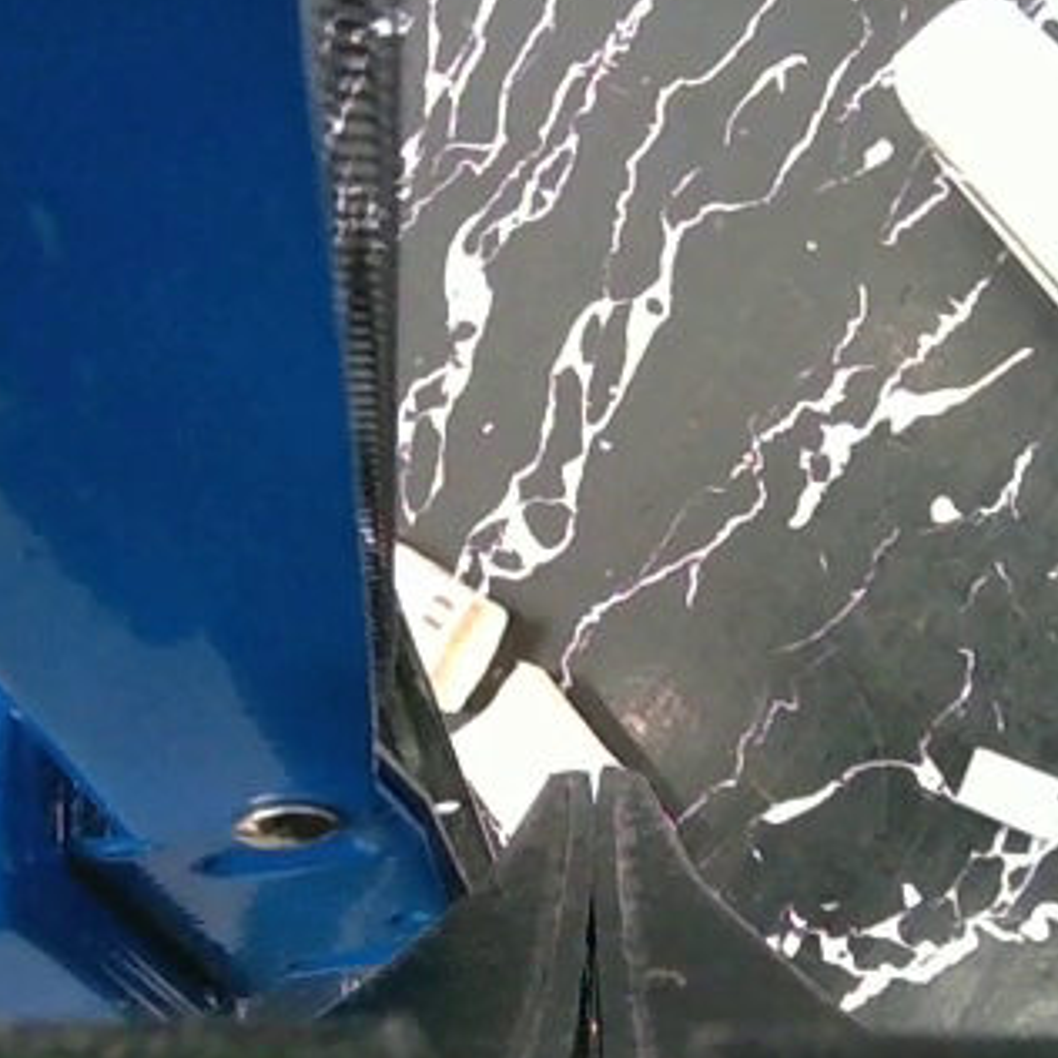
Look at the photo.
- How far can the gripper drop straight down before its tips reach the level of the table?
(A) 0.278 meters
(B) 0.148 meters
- B
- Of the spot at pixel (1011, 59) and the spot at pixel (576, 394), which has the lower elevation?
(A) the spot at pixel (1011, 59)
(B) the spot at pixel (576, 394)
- B
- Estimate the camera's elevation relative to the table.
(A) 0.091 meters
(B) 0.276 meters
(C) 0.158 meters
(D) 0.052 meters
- B
